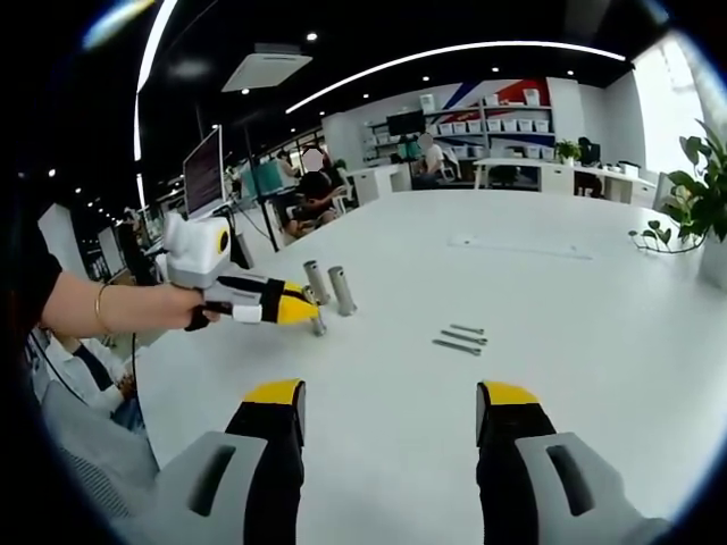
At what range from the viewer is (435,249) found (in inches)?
17.77

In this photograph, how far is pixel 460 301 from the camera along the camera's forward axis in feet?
0.970

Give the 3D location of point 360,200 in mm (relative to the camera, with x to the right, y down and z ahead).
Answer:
(-276, -1175, 3538)

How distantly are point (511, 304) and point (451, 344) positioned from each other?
0.102 m

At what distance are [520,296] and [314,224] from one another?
2326 millimetres

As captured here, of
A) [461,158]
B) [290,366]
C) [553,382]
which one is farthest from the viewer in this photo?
[461,158]

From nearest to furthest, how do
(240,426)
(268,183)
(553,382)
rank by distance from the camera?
(240,426) < (553,382) < (268,183)

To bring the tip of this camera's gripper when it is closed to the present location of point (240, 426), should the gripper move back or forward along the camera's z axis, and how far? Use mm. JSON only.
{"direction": "back", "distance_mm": 63}

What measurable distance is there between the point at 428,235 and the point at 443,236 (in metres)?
0.034

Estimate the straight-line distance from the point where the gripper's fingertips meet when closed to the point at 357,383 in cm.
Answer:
10.1

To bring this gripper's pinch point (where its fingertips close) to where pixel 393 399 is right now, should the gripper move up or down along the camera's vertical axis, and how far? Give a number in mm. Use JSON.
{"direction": "down", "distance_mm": 45}

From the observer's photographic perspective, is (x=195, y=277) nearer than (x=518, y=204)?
Yes

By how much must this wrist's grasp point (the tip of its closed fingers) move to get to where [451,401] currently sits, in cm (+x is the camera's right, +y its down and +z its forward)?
(5.7, 4.3, 5.2)

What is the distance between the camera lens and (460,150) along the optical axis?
449.0 cm

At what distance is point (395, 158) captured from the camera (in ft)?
13.732

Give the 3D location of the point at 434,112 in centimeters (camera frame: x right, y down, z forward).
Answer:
(123.7, -366.5, 435.8)

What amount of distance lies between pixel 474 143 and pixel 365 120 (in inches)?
108.30

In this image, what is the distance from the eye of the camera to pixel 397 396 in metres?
0.194

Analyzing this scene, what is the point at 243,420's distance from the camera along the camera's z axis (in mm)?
66

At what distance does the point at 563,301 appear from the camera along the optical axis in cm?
24.4

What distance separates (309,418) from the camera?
18.3 cm

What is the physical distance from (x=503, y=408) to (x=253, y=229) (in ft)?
7.246

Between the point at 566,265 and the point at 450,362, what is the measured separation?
0.279 m

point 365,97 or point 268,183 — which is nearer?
point 268,183

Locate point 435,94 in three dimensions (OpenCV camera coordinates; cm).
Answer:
(131.0, -422.2, 427.8)

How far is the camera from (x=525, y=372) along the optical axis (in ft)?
0.590

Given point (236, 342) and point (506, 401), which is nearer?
point (506, 401)
